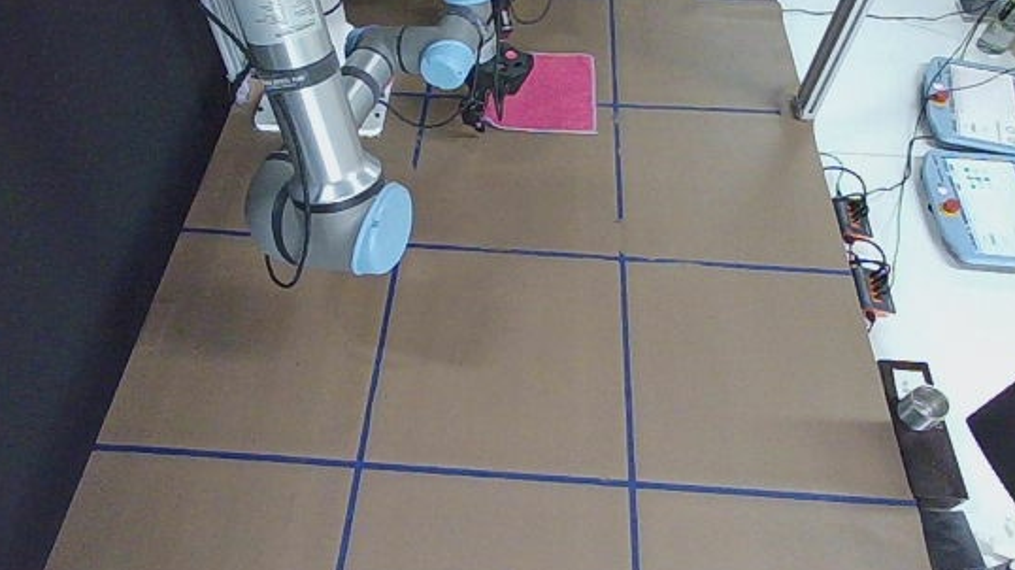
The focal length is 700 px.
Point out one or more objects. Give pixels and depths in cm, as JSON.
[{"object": "black tray", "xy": [929, 465], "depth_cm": 106.1}, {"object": "metal cup", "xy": [925, 406], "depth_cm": 109.4}, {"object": "black curtain", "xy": [61, 91], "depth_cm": 101.7}]
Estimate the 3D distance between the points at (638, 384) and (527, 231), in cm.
34.9
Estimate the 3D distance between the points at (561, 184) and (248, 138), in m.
0.634
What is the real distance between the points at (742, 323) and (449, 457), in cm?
53.4
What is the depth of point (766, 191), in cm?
133.3
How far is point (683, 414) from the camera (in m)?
1.071
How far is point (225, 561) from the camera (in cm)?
94.8
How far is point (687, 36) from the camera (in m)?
1.607
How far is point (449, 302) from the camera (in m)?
1.183
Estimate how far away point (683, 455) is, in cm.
103.1
